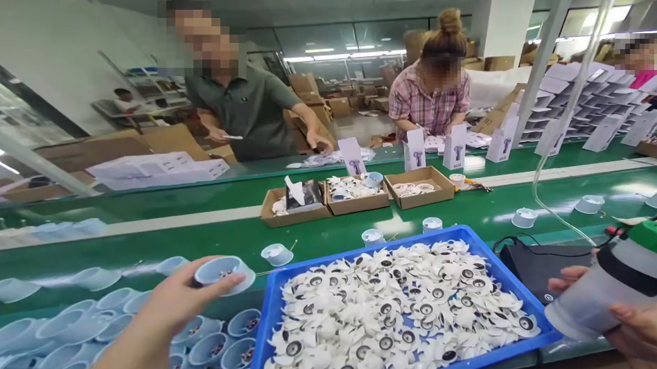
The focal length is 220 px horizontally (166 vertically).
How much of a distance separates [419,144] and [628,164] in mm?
893

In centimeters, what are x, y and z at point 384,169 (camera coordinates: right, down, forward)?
(29.6, -10.9, 116.5)

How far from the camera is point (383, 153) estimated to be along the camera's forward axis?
3.979 ft

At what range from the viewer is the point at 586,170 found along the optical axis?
0.606m

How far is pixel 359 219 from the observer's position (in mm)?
723

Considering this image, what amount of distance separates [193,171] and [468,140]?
141.8cm

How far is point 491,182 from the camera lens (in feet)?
2.163

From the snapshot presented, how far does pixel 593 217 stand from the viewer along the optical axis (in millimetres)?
421

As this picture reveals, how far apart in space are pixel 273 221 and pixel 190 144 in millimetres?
1947

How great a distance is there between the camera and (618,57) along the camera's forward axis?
884 millimetres

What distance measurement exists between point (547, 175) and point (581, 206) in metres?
0.235

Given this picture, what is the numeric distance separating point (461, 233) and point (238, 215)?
0.626 meters

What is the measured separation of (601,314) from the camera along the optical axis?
12.7 centimetres

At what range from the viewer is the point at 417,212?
711 millimetres

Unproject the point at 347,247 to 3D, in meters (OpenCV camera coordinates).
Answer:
(0.055, 0.244, 0.642)

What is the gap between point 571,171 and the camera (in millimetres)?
619

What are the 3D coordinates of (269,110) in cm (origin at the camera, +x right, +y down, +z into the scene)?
(-26.2, -48.7, 132.2)
